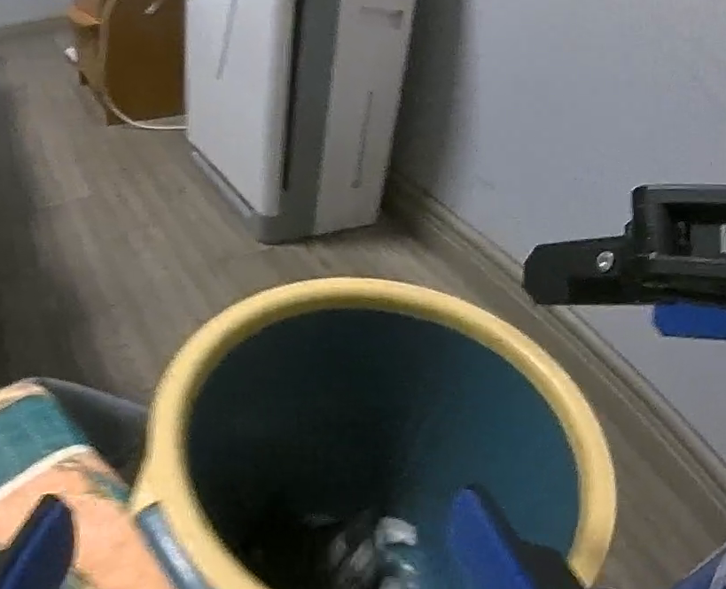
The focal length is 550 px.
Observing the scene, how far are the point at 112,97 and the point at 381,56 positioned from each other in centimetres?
74.5

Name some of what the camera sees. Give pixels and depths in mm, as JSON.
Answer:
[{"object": "wooden cabinet", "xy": [124, 18], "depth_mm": 1059}, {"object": "white air purifier", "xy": [310, 62], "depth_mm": 723}, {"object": "crumpled silver-and-black wrapper", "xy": [368, 554], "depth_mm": 409}]

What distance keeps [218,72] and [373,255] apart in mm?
404

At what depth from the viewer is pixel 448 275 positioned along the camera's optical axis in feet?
2.967

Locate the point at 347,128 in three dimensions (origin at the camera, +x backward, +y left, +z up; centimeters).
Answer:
(-83.0, 1.9, 25.9)

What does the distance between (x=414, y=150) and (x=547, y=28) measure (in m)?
0.353

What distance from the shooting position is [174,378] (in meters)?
0.280

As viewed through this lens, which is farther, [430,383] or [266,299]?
[430,383]

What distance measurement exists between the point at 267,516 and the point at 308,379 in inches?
5.44

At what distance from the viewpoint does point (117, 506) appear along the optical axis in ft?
0.788

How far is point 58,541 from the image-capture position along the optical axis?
8.7 cm

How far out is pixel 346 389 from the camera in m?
0.411

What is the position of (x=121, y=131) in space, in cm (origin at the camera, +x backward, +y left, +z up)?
(-119.1, 56.7, 41.0)

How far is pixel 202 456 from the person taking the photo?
30.7 cm

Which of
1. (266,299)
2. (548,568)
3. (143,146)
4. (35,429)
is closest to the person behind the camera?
(548,568)

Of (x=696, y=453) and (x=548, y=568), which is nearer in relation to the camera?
(x=548, y=568)

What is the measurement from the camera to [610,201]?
658mm

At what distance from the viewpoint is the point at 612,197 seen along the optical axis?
654 mm
